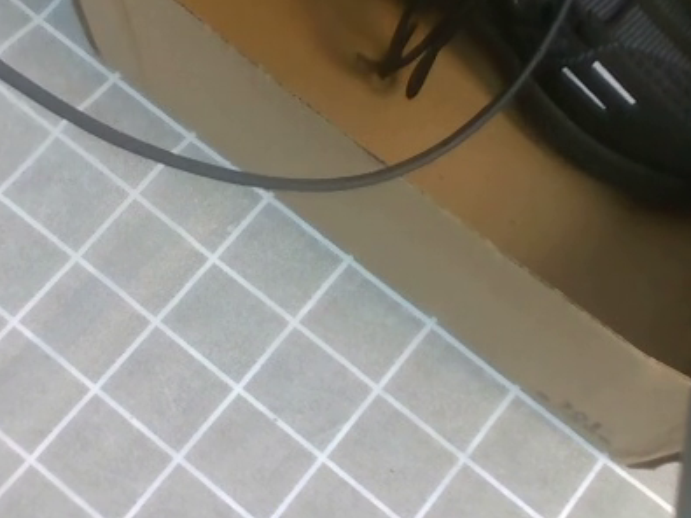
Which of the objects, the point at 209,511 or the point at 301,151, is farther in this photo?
the point at 209,511

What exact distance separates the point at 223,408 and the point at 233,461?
0.076 feet

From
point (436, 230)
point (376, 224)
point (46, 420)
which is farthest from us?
point (46, 420)

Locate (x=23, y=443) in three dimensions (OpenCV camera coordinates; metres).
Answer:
(-0.137, 0.079, 0.452)

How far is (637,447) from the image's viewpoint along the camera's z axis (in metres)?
0.420

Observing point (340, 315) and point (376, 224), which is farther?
point (340, 315)

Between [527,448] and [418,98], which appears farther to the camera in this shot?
[418,98]

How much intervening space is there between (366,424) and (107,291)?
0.131 m

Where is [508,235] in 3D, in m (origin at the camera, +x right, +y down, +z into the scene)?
(0.076, -0.011, 0.491)

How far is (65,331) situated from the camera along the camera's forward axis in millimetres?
468

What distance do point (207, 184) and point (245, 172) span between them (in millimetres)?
19

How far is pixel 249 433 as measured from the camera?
1.504ft

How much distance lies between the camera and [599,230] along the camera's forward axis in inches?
19.47

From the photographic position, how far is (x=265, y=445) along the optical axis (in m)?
0.457

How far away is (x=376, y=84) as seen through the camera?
513mm

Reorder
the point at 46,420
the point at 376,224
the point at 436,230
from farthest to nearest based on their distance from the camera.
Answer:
1. the point at 46,420
2. the point at 376,224
3. the point at 436,230

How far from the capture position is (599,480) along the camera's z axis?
1.507ft

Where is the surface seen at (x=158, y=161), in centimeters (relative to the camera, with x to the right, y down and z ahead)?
(-8.7, -4.5, 49.1)

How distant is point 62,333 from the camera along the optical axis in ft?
1.534

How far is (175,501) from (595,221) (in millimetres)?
230

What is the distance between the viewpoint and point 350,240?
463mm

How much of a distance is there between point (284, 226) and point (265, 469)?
0.112 metres

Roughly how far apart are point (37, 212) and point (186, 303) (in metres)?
0.081
